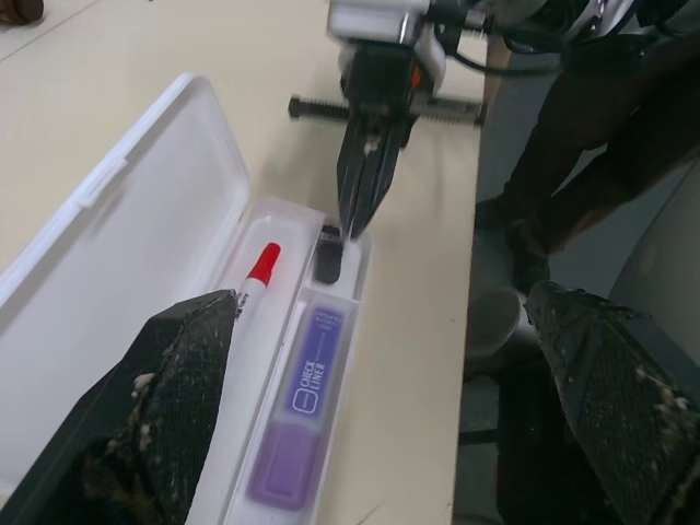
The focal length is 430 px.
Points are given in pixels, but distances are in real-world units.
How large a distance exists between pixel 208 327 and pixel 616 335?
7.3 centimetres

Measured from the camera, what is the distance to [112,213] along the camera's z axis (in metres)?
0.180

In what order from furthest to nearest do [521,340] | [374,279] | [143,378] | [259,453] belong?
[521,340], [374,279], [259,453], [143,378]

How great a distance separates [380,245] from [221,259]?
0.109 metres

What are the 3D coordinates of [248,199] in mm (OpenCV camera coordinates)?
(-69, -45, 289)

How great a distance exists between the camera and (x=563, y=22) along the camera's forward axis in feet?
0.816

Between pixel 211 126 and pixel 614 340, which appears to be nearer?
pixel 614 340

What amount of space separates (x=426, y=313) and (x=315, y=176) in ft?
0.440

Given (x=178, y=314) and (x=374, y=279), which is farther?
(x=374, y=279)

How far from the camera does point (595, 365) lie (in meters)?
0.076

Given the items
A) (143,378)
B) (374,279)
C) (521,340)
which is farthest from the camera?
(521,340)

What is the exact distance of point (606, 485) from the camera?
7.3 centimetres

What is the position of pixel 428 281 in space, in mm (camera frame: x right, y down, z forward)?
(53, 11, 300)

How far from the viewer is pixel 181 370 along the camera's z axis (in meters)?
0.069

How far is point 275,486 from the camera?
0.198 metres

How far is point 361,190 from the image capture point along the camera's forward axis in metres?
0.239

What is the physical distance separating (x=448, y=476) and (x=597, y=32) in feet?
0.921

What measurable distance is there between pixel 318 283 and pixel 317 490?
117mm

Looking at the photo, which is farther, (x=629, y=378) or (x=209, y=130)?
(x=209, y=130)

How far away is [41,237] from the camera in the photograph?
0.148 m

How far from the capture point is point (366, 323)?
273mm

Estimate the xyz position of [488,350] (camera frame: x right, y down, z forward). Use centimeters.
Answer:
(13.4, 8.3, 42.3)

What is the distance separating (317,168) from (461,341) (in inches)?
6.63
